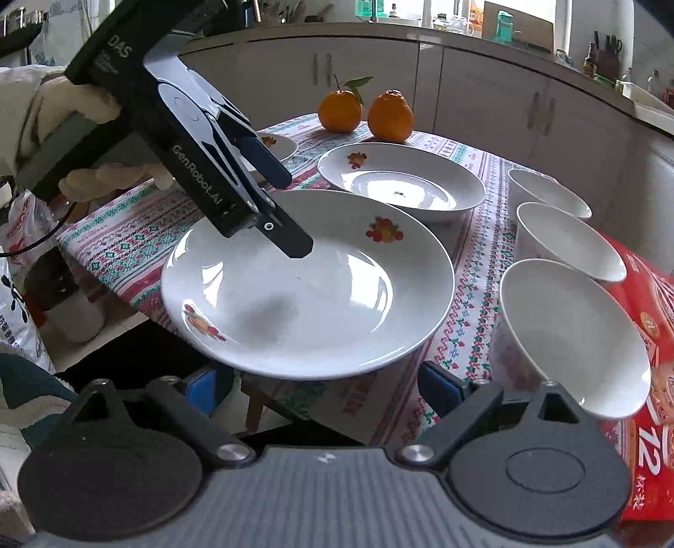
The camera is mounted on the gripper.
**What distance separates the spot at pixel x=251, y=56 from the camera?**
1.064 m

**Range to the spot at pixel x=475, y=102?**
0.864 m

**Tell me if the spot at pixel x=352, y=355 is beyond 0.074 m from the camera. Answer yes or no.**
Yes

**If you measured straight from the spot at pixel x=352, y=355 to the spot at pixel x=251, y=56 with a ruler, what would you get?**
1.432 m

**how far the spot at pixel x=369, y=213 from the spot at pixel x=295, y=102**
1.182 m

